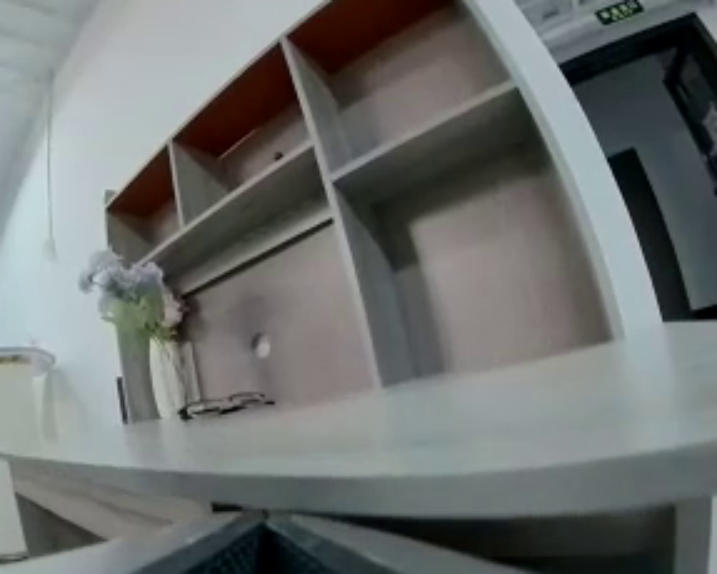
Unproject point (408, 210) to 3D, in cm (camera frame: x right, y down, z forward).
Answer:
(7.4, -11.2, 56.6)

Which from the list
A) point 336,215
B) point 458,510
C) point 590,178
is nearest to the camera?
point 458,510

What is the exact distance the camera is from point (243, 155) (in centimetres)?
75.4

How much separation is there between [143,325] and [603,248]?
2.117 ft

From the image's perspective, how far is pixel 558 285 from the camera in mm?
463

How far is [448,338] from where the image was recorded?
20.68 inches

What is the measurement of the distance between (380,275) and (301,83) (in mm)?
302

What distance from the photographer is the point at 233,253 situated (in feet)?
2.38

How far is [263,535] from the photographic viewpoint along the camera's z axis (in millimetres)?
91

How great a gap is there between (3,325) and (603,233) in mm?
3338

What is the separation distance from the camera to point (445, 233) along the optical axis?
0.54 m

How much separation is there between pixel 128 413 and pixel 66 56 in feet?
7.30

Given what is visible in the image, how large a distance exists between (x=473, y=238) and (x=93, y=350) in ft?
4.31

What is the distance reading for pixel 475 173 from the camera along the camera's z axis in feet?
1.72

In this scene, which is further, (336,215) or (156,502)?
(336,215)

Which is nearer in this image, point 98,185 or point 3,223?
point 98,185

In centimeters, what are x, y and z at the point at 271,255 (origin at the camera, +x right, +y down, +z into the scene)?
(-16.4, -6.1, 70.3)

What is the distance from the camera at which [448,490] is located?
0.294 ft

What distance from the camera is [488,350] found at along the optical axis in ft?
1.63

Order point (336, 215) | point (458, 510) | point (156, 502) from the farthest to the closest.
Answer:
1. point (336, 215)
2. point (156, 502)
3. point (458, 510)

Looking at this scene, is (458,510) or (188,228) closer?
(458,510)

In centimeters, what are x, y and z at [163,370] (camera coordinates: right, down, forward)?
(-44.1, 18.6, 76.9)

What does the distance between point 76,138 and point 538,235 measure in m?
1.84
